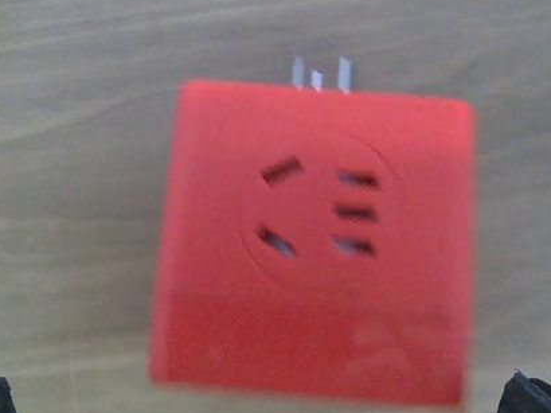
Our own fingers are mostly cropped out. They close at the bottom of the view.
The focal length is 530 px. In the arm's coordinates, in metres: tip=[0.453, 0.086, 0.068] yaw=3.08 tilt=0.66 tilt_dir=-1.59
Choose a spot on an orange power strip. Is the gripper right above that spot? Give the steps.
Orange power strip: pixel (316, 264)
Spot straight below the gripper: (257, 410)
Error right in the picture ≈ 0.011 m
Error up in the picture ≈ 0.026 m
Picture right, in the arm's axes = (cos(yaw), sin(yaw)) = (cos(3.08), sin(3.08)) = (-0.998, 0.062)
Picture up, in the arm's axes = (-sin(yaw), cos(yaw)) = (-0.062, -0.998)
Move = error right × picture right + error up × picture up = 0.011 × (-0.998, 0.062) + 0.026 × (-0.062, -0.998) = (-0.013, -0.025) m
Goal = tip + move = (0.453, 0.086) + (-0.013, -0.025) = (0.440, 0.061) m
Distance to move = √((-0.013)² + (-0.025)²) = 0.028 m
Lined up (within 0.02 m)? 0.028 ≥ 0.02, so no
